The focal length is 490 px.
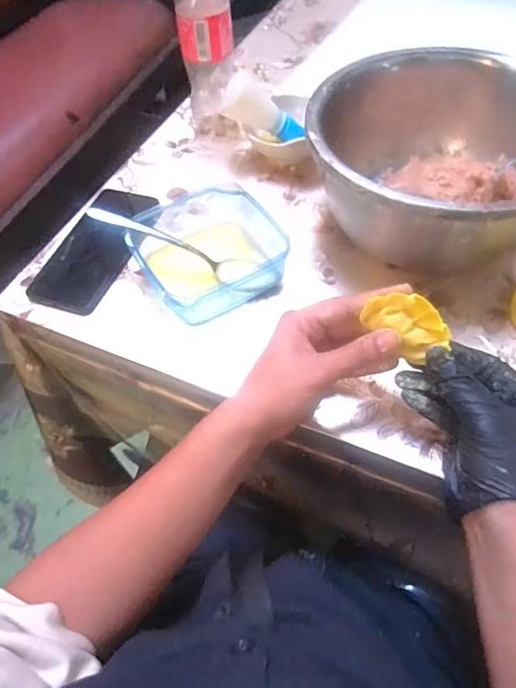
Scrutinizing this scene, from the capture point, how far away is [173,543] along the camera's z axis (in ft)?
1.165

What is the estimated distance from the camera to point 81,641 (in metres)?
0.319

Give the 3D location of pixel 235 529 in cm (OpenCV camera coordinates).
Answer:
(-2.3, 19.0, 48.9)

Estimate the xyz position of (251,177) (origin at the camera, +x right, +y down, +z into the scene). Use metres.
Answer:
(-0.008, -0.200, 0.596)

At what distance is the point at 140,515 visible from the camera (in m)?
0.349

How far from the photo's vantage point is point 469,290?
475 millimetres

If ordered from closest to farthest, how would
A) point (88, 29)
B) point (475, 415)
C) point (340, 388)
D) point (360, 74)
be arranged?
point (475, 415)
point (340, 388)
point (360, 74)
point (88, 29)

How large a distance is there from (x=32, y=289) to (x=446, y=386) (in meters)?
0.402

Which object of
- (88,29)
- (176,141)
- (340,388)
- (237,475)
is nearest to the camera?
(237,475)

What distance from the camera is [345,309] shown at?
14.31 inches

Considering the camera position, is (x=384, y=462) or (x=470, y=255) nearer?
(x=384, y=462)

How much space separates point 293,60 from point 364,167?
298 mm

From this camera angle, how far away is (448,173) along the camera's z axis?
0.490 m

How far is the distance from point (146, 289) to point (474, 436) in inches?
13.16

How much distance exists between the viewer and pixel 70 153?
1.256 metres

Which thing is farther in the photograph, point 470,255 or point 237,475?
point 470,255

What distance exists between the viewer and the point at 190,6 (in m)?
0.536

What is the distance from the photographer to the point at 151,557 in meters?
0.347

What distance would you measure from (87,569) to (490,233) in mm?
424

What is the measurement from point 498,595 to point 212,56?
58.8 cm

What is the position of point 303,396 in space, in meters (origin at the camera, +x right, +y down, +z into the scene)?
(0.033, 0.038, 0.349)

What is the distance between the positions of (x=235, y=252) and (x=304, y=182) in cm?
14.2

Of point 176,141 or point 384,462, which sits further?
point 176,141
